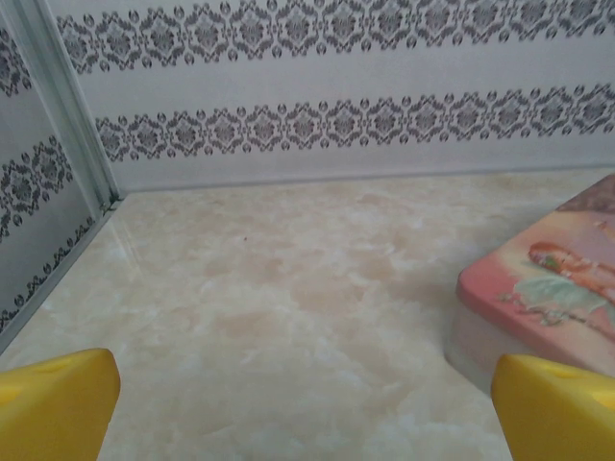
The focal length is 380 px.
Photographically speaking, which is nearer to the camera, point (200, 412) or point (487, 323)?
point (487, 323)

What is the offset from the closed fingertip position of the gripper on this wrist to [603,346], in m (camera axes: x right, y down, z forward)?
(0.164, 0.027, 0.109)

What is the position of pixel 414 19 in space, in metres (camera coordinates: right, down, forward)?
(0.146, -0.275, 0.482)

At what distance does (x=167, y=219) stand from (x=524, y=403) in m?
0.492

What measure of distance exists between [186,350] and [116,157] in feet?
1.292

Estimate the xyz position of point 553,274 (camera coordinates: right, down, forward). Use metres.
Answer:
(0.170, 0.027, 0.251)

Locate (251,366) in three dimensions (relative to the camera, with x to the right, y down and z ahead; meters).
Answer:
(-0.041, 0.110, 0.311)

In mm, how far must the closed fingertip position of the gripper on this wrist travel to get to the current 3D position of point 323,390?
214

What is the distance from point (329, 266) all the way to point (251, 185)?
0.806 feet

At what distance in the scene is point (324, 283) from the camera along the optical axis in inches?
15.18

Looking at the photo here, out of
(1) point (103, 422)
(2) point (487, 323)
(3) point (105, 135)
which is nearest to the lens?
(1) point (103, 422)

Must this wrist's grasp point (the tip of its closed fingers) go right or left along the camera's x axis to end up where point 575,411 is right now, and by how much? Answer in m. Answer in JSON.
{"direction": "right", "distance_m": 0.048}

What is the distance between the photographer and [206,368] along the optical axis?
0.313m

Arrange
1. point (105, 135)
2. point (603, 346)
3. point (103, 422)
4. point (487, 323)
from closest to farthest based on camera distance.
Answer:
1. point (103, 422)
2. point (603, 346)
3. point (487, 323)
4. point (105, 135)

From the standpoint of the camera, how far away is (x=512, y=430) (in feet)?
0.282

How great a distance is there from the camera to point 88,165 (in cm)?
57.3

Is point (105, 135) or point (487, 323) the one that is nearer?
point (487, 323)

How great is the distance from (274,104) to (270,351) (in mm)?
365

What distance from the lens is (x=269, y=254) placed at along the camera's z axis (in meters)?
0.434

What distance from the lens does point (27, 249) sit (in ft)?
1.527

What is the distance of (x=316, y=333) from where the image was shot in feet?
1.096

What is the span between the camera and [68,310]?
382 mm

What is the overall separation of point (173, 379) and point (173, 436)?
1.90 inches

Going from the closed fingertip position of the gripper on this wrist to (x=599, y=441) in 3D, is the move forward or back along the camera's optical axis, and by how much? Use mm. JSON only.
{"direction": "back", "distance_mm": 32}

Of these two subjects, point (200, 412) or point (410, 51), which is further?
point (410, 51)

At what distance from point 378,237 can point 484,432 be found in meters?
0.233

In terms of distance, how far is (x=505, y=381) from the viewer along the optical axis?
8.9cm
